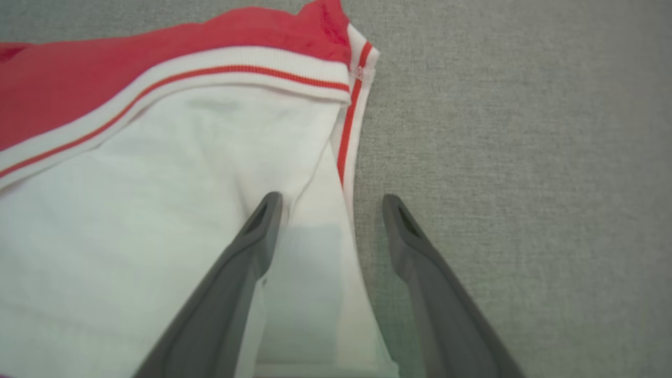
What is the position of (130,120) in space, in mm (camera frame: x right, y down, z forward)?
(-84, -27, 103)

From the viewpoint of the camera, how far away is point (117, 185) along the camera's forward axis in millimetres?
101

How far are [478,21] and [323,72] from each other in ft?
0.316

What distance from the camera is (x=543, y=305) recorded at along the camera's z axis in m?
0.102

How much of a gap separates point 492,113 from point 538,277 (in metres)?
0.076

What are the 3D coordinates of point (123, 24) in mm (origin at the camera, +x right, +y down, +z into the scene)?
(-107, -82, 124)

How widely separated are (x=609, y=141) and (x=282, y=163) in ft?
0.521

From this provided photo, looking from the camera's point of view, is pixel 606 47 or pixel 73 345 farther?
pixel 606 47

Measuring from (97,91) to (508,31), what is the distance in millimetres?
202

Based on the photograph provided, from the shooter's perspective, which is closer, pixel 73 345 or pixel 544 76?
pixel 73 345

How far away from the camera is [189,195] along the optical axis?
0.335 feet

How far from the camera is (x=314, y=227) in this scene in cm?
10.2

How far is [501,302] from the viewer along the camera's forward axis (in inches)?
4.01

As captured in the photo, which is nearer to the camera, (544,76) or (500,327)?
(500,327)

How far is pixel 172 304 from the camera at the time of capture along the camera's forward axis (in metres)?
0.095

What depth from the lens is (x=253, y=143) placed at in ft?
0.349

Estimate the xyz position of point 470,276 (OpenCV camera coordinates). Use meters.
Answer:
(0.056, 0.037, 0.104)

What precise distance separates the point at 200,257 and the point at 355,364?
73 millimetres

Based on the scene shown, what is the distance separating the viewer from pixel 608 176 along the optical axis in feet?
0.380

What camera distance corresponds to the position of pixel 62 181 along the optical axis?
100mm

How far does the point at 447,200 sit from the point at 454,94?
5.2 centimetres

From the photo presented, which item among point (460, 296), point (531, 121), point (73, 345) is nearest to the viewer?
point (460, 296)

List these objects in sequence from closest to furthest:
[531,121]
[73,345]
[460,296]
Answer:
[460,296]
[73,345]
[531,121]
